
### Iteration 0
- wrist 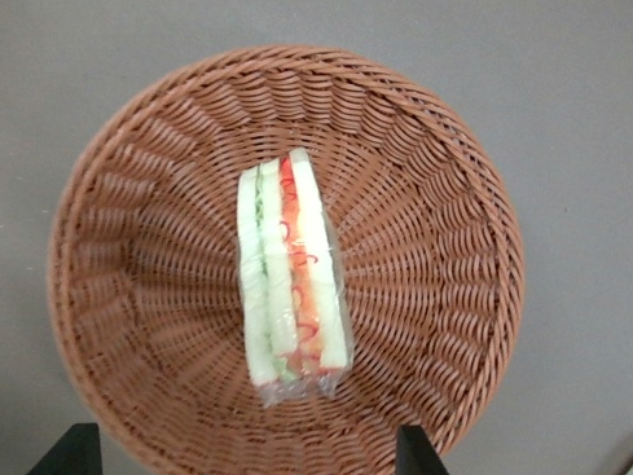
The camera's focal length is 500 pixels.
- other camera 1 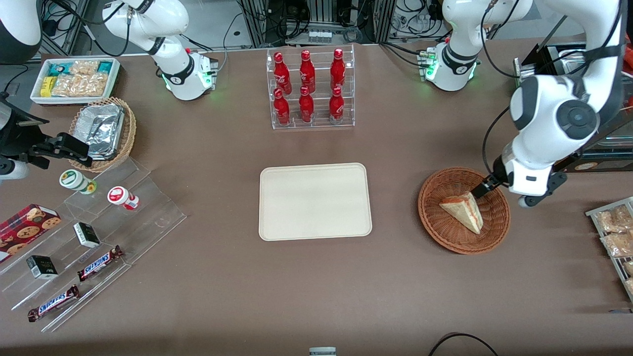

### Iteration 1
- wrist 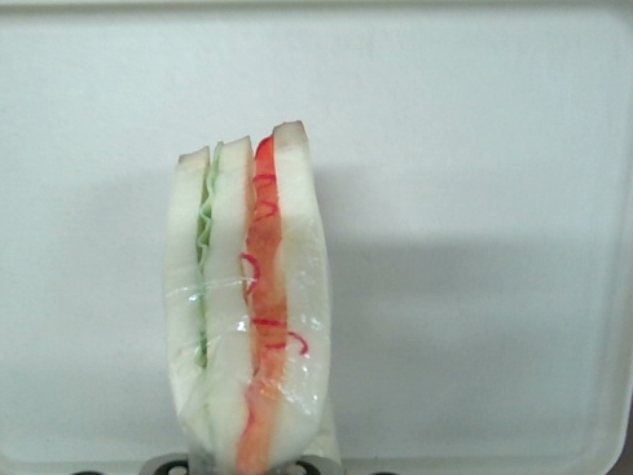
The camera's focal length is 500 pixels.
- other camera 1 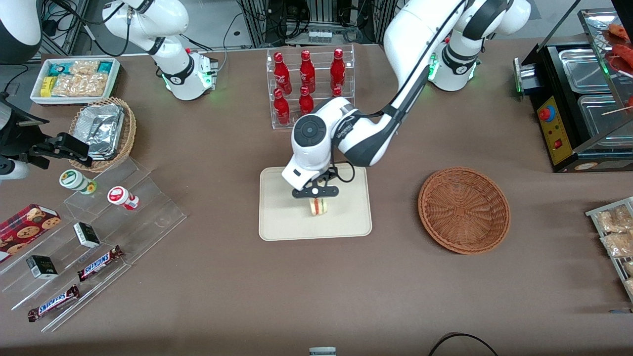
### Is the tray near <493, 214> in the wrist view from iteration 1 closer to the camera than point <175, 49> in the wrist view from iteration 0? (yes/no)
yes

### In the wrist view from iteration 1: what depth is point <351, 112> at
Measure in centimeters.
25.8

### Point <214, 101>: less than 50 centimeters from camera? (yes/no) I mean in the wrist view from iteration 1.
yes

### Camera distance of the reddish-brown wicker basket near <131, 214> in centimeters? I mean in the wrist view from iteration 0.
33.5

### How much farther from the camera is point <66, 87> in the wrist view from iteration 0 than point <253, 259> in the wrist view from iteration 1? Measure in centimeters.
19.9

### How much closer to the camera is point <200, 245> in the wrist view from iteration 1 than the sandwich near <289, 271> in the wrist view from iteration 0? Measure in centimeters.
10.7

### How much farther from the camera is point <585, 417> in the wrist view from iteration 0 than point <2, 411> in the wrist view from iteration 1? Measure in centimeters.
10.4

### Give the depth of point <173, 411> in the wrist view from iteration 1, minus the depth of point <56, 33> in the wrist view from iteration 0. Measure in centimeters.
-6.1

